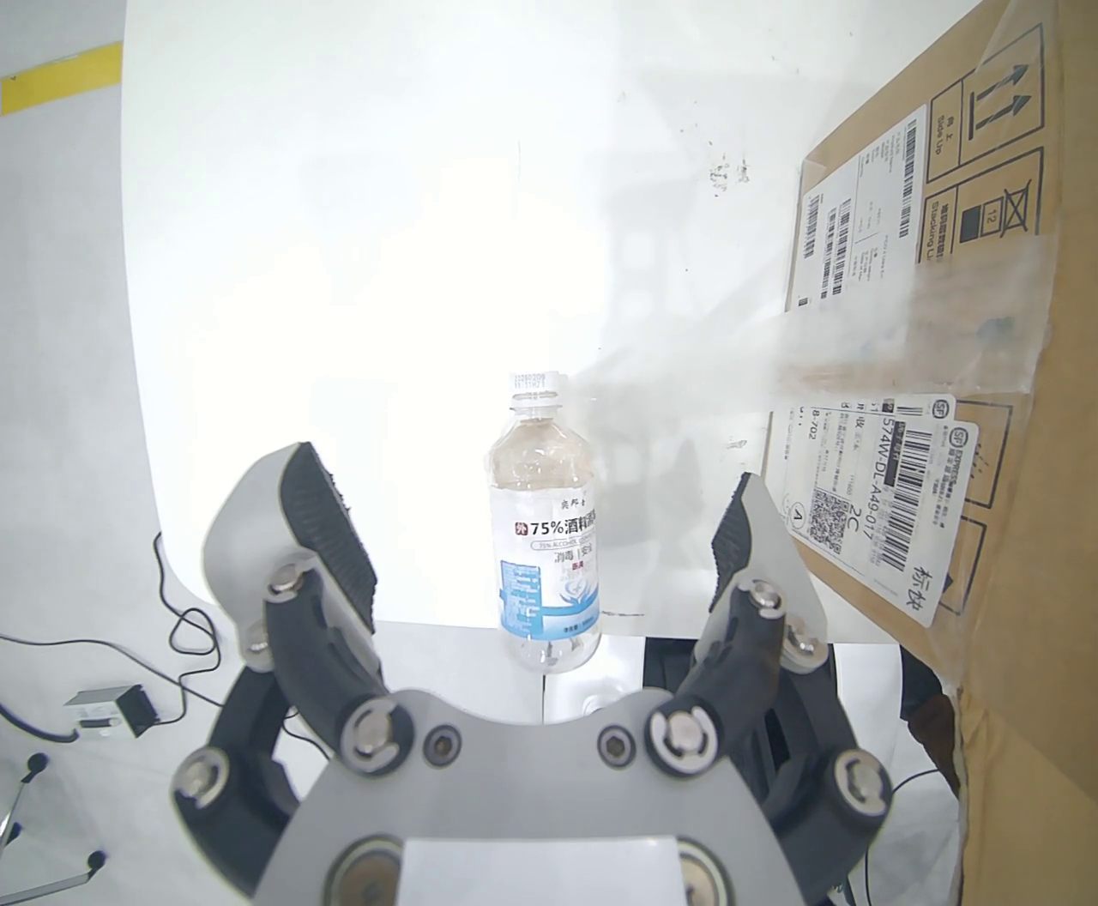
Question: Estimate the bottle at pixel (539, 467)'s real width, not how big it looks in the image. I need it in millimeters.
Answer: 57 millimeters.

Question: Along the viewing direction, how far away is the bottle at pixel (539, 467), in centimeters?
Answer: 21 centimeters.

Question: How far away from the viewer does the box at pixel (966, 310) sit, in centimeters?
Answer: 13 centimeters.

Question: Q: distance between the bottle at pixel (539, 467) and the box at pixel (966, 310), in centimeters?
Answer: 18 centimeters.

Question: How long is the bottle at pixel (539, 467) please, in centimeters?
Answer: 17 centimeters.

